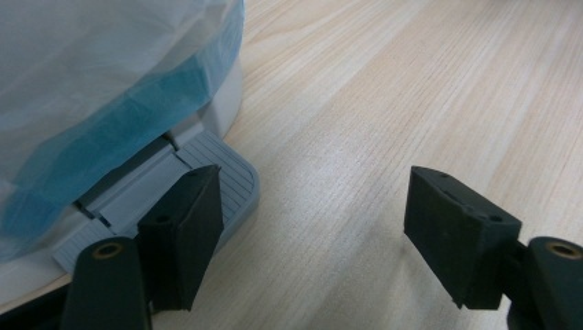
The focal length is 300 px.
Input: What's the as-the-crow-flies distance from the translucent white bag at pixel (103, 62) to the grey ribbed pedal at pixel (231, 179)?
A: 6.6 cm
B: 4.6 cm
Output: A: 6.6 cm
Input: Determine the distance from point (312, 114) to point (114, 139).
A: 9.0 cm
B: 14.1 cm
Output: A: 9.0 cm
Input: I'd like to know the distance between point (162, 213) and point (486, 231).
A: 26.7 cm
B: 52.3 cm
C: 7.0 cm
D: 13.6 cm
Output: C: 7.0 cm
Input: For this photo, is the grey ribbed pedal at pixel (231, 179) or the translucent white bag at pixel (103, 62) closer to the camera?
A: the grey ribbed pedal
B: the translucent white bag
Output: B: the translucent white bag
